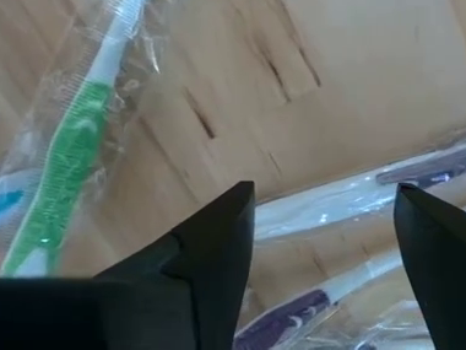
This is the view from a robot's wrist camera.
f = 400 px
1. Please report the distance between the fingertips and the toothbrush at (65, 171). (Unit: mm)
75
